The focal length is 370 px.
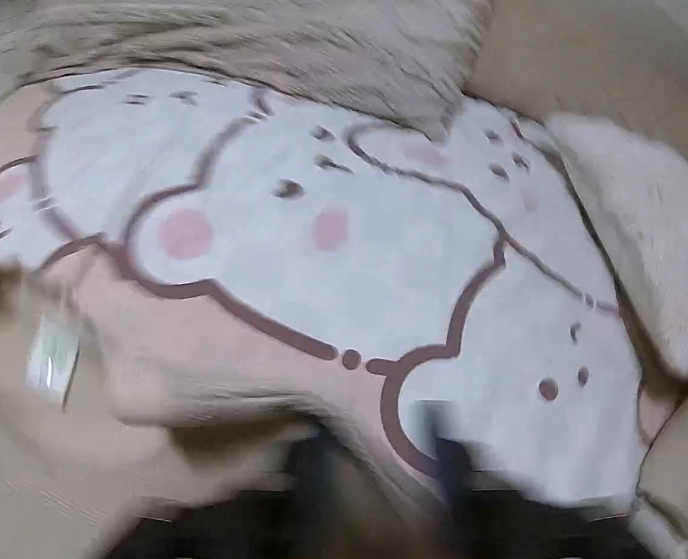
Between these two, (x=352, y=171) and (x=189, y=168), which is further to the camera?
(x=352, y=171)

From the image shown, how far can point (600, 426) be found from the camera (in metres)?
0.210

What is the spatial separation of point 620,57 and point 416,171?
0.527 meters

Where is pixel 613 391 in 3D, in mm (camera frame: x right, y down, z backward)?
(217, 87, -231)

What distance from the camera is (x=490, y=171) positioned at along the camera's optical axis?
358 millimetres

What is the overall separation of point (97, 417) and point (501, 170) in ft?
1.350

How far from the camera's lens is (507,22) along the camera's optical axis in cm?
39.7

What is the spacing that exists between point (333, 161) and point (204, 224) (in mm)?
124

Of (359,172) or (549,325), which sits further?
(359,172)

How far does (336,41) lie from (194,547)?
0.385m

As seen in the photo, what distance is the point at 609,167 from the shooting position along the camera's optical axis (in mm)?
307

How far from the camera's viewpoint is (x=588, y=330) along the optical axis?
26.3 cm

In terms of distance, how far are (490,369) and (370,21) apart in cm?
33.8

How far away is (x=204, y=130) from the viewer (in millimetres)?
287

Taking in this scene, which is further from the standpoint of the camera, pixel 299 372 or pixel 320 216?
pixel 320 216

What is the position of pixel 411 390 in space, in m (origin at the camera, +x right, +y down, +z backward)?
(0.038, 0.063, -0.201)

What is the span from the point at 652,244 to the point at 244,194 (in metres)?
0.349

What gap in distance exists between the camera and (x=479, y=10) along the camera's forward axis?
13.63 inches

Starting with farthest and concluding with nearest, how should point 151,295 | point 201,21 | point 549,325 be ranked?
point 201,21, point 549,325, point 151,295

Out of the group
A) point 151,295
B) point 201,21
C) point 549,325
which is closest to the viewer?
point 151,295

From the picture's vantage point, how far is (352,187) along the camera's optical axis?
28.8cm

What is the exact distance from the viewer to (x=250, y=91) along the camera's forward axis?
33.9 centimetres

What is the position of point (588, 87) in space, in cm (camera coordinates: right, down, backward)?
(35.6, -30.6, -41.7)
